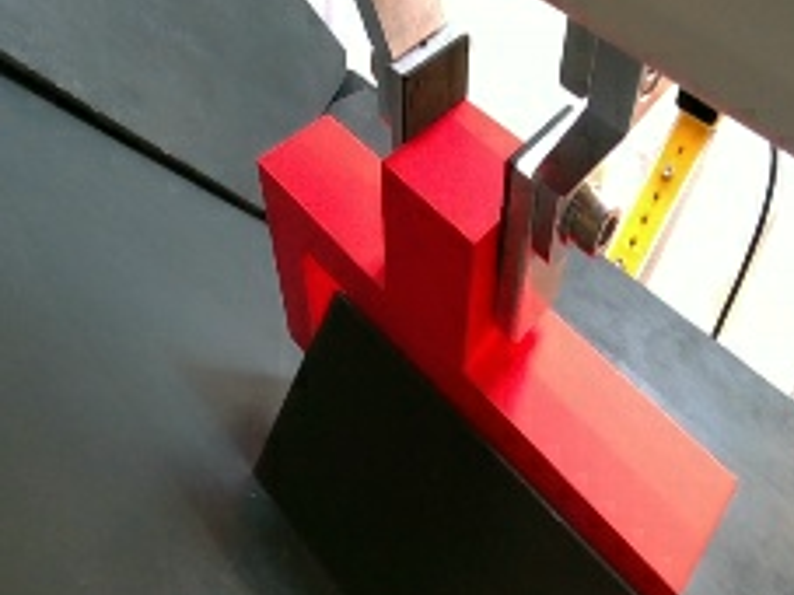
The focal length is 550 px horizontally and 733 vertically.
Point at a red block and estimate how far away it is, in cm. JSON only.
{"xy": [410, 236], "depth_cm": 13.2}
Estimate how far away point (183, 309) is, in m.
0.222
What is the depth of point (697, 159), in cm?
50.5
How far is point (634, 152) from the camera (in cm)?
56.7
